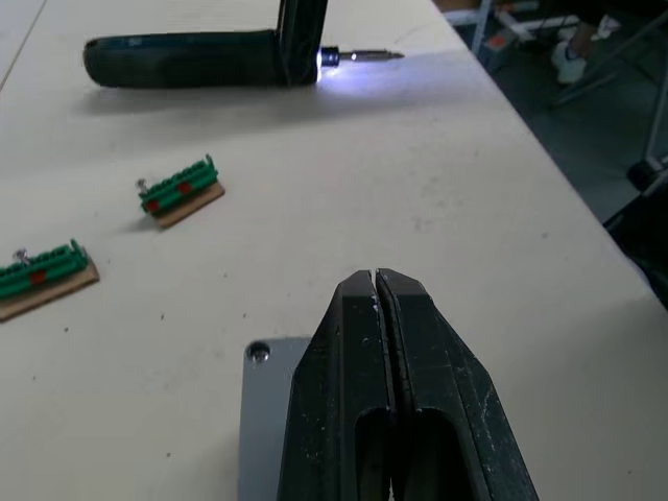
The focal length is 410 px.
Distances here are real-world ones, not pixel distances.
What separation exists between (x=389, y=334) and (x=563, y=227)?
199 mm

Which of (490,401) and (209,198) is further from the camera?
(209,198)

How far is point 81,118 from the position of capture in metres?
0.29

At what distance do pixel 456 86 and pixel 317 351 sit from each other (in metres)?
0.30

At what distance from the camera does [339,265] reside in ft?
0.71

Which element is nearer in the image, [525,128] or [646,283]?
[646,283]

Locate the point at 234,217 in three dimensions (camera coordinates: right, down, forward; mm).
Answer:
(-59, -18, 238)

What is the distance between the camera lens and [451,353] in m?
0.07

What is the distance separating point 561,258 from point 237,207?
7.17 inches

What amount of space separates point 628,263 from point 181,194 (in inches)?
9.69

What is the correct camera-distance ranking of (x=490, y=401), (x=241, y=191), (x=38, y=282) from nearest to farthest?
(x=490, y=401) < (x=38, y=282) < (x=241, y=191)

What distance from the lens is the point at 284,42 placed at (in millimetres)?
277

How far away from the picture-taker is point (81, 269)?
210mm

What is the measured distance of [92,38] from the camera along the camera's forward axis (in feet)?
1.15

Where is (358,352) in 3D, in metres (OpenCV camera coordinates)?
(0.004, 0.017, 0.067)

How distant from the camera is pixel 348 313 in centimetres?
7.4

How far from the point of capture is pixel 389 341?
0.232ft

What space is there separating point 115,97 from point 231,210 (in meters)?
0.15

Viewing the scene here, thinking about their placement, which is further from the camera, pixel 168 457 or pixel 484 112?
pixel 484 112

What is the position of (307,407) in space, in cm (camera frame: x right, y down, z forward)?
(-0.4, 2.4, 6.2)

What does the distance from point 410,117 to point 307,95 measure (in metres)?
0.08

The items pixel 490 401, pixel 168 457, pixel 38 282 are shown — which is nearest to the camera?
pixel 490 401

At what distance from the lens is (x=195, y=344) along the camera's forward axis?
19.1 cm
